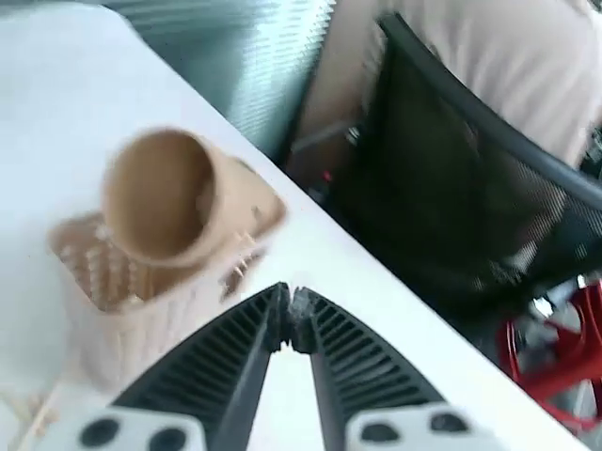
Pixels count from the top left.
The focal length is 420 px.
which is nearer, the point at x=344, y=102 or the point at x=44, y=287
point at x=44, y=287

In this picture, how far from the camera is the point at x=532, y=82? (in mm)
504

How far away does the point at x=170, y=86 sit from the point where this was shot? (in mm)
576

